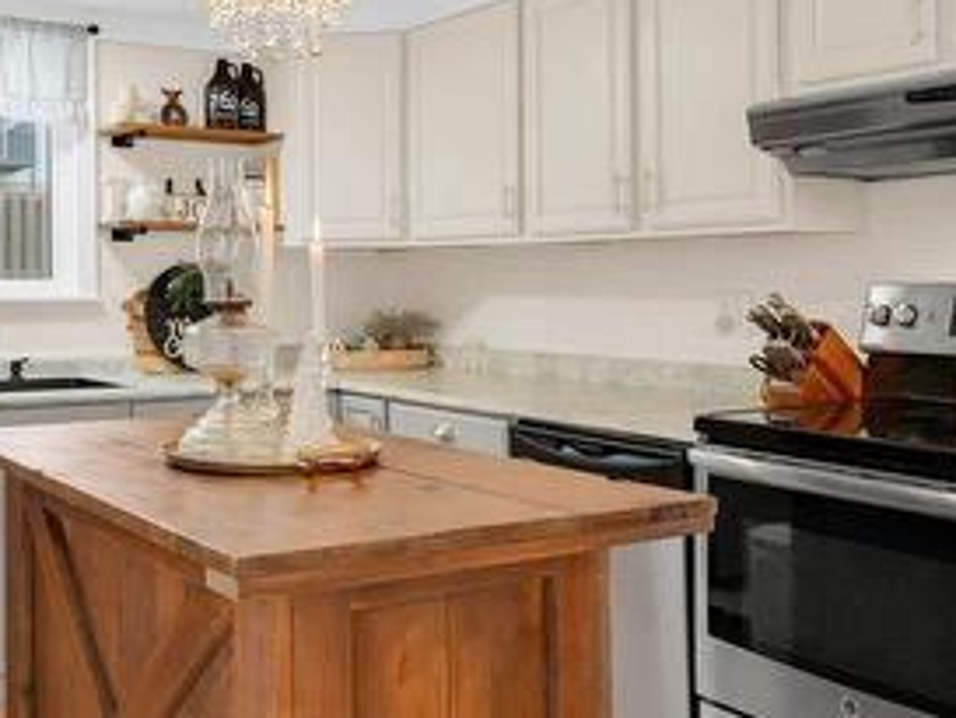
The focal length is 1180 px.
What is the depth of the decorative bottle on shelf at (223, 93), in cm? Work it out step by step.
Edge pixels: (221, 58), (220, 129)
Physical size: about 27.4 cm
Apparent size = sqrt((221 - 220)^2 + (129 - 58)^2) = 71 px
Distance = focal length * physical size / apparent size = 1180 * 27.4 / 71 = 455.4 cm
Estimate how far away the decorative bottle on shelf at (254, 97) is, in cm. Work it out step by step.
Edge pixels: (252, 63), (252, 131)
Physical size: about 26.5 cm
Apparent size = 131 - 63 = 68 px
Distance = focal length * physical size / apparent size = 1180 * 26.5 / 68 = 459.9 cm
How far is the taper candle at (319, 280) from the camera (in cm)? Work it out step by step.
Edge pixels: (318, 217), (318, 343)
Physical size: about 17.6 cm
Apparent size = 343 - 217 = 126 px
Distance = focal length * physical size / apparent size = 1180 * 17.6 / 126 = 164.8 cm
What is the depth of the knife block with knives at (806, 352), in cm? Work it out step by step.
Edge pixels: (750, 360), (864, 360)
Physical size: about 27.7 cm
Apparent size = 864 - 750 = 114 px
Distance = focal length * physical size / apparent size = 1180 * 27.7 / 114 = 286.7 cm
